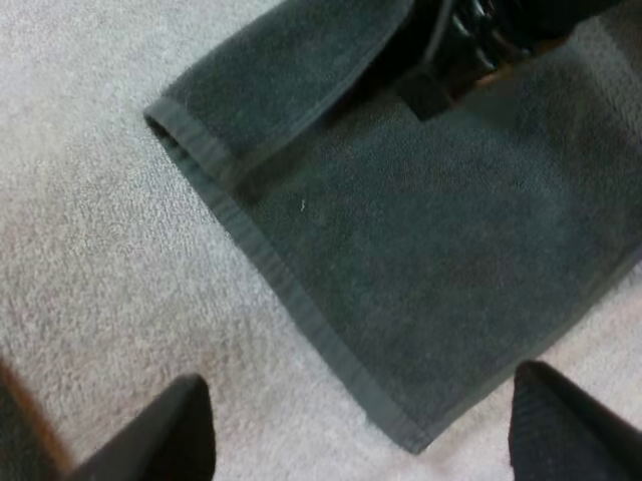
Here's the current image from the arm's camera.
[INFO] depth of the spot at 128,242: 30.0 cm
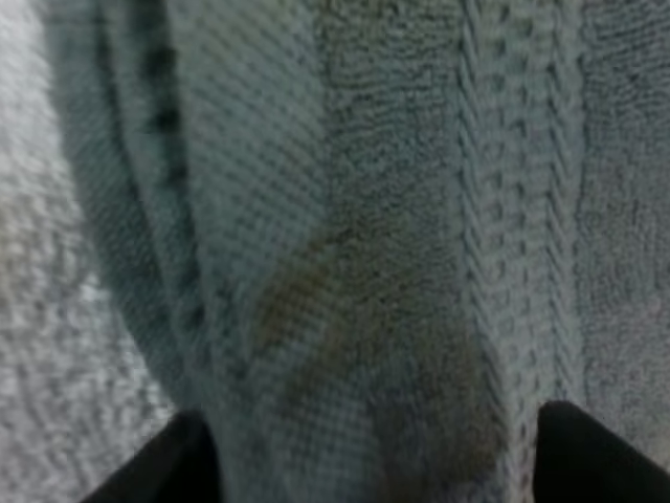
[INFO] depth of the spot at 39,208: 7.9 cm
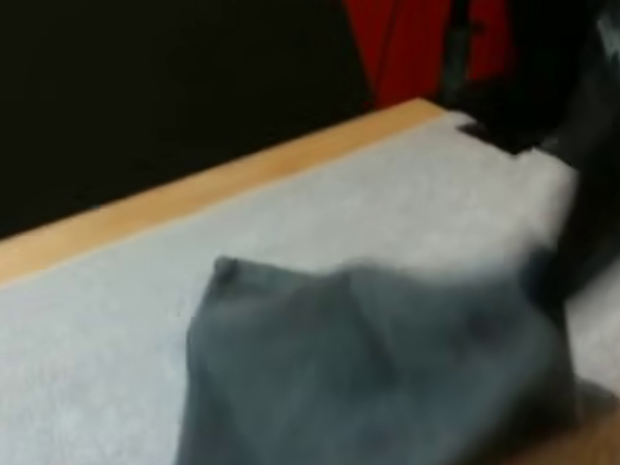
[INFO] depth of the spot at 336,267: 69.9 cm
